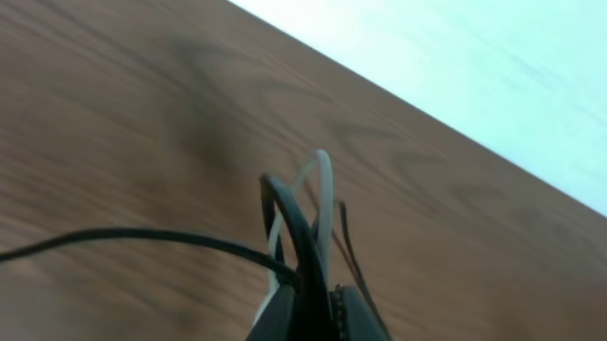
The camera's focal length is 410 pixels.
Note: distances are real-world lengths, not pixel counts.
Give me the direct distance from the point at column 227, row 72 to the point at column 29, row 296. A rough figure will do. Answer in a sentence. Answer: A straight line from the point at column 227, row 72 to the point at column 29, row 296 would be 27 centimetres long.
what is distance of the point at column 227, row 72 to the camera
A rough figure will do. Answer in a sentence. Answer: The camera sees the point at column 227, row 72 at a depth of 45 centimetres.
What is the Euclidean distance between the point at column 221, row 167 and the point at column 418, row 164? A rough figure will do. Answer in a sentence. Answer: A straight line from the point at column 221, row 167 to the point at column 418, row 164 would be 27 centimetres long.
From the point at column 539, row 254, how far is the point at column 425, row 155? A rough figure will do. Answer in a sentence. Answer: The point at column 425, row 155 lies at a distance from the point at column 539, row 254 of about 24 centimetres.
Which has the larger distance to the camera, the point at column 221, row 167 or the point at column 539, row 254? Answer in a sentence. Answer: Between the point at column 221, row 167 and the point at column 539, row 254, the one lying at greater depth is the point at column 539, row 254.
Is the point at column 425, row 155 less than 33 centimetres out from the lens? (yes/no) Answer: No
